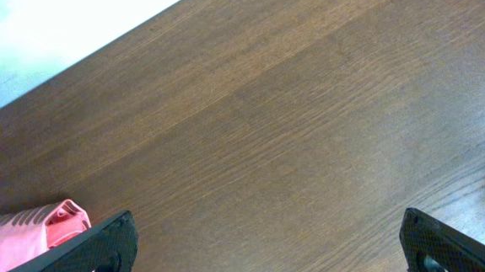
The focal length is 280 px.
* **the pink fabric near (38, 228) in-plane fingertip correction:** 26.5 centimeters left / 16.8 centimeters down
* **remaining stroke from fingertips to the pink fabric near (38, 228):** 15.5 centimeters
